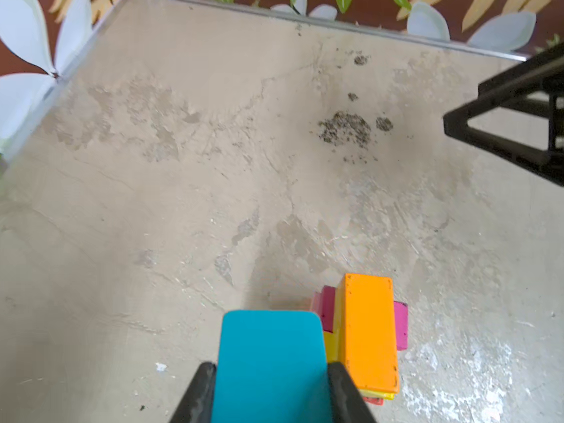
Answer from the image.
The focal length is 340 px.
How far is the teal wooden block seen at x=268, y=416 from the flat orange wooden brick seen at x=370, y=331? Answer: Approximately 125 mm
how far away is the spot at x=297, y=251 from the camera in this shot Answer: Approximately 308 mm
Along the optical axis, what's the offset from the teal wooden block seen at x=268, y=416 to the flat orange wooden brick seen at x=370, y=331? Answer: Approximately 112 mm
Determine the distance from the spot at x=501, y=50 to the spot at x=118, y=262. Answer: Approximately 570 mm
For my depth test, please say which of the spot at x=501, y=50 and the spot at x=517, y=353 is the farther object. Answer: The spot at x=501, y=50
